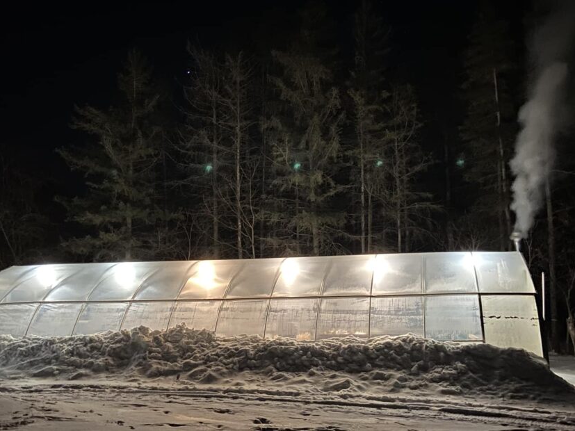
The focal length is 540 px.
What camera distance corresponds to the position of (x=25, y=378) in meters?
10.6

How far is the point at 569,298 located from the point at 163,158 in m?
20.2

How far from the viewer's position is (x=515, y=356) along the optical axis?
9.38 meters

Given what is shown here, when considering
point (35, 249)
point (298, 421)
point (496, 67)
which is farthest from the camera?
point (35, 249)

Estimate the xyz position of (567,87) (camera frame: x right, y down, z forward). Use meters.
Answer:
(8.01, -3.65, 15.20)

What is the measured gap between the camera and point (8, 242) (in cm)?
2938

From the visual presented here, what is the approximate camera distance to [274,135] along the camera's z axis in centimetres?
2346

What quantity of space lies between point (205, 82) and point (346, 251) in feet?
30.9

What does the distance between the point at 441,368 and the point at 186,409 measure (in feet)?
14.8

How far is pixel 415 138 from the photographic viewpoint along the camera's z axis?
85.5 ft

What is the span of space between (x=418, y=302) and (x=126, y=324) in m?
6.86

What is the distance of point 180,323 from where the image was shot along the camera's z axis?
496 inches

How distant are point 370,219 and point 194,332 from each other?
1242 cm

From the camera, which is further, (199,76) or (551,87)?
(199,76)

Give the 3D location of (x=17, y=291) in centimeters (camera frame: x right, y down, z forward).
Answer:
(-731, 206, 1471)

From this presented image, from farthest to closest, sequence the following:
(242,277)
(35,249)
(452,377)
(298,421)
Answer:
(35,249)
(242,277)
(452,377)
(298,421)

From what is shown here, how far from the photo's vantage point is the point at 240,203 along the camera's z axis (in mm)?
22692

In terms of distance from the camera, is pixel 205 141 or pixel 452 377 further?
pixel 205 141

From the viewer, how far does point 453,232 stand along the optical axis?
1020 inches

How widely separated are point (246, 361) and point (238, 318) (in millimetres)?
2014

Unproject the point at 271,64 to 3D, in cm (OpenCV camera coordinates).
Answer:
(-78, -739, 2643)

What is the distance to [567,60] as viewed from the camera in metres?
14.0

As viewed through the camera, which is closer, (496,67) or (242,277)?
(242,277)
